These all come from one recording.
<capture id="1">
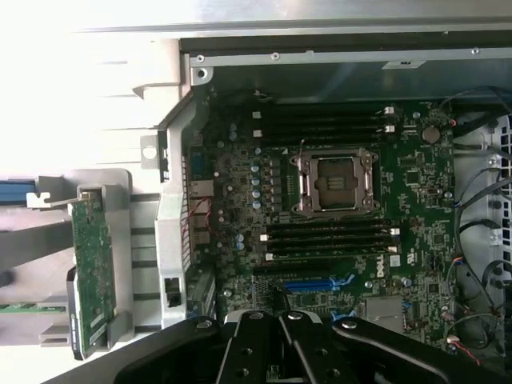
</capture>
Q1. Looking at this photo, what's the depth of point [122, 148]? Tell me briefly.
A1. 37.3 cm, roughly.

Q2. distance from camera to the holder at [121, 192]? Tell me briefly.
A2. I'd estimate 36.4 cm.

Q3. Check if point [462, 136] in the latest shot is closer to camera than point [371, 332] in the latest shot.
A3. no

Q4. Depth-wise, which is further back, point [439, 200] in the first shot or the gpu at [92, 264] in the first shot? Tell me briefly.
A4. Point [439, 200] in the first shot is the farther one.

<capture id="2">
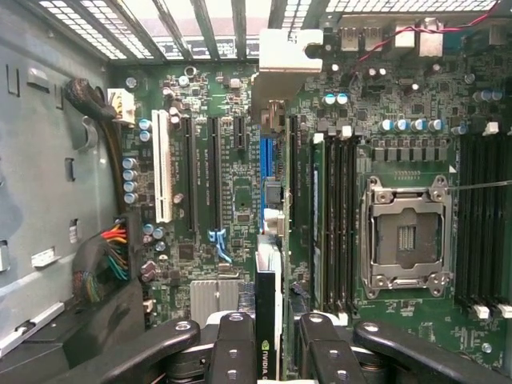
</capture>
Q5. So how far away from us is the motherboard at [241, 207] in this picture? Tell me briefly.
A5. 25.6 cm or so.

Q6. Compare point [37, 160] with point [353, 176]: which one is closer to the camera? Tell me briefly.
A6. point [37, 160]

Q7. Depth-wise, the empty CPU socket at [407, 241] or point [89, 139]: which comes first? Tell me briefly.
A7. That's point [89, 139].

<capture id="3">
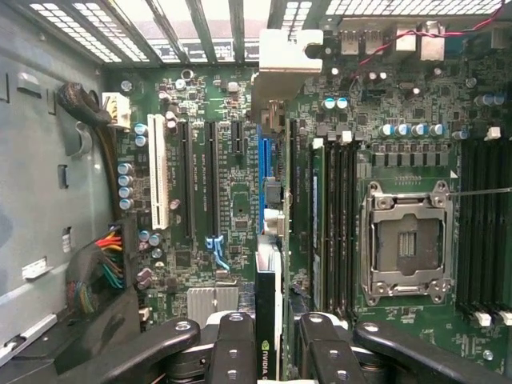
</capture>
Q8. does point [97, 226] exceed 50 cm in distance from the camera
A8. no

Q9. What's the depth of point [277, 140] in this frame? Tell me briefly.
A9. 24.5 cm, roughly.

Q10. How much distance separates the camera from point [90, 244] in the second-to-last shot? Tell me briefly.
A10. It's 19.8 cm away.

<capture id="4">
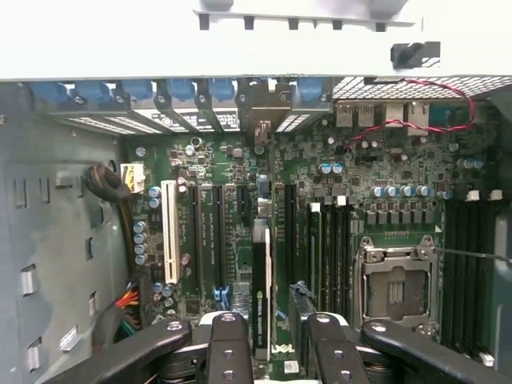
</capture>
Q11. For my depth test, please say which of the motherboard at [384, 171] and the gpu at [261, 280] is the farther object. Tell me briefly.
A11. The farther one is the motherboard.

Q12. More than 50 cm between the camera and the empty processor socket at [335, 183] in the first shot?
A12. no

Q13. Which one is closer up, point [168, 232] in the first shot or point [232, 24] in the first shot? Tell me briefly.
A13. That would be point [168, 232] in the first shot.

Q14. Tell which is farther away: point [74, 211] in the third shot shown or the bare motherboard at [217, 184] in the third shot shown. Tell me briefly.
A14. Farther: the bare motherboard at [217, 184] in the third shot shown

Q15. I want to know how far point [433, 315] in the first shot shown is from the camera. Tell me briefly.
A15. The camera is 37.1 cm from point [433, 315] in the first shot shown.

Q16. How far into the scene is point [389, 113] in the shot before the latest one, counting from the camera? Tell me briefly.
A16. About 24.7 cm.

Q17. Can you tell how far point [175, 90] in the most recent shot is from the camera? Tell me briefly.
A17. It's about 14.5 cm away.

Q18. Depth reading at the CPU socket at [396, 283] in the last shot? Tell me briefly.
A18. Roughly 27.9 cm from the viewpoint.

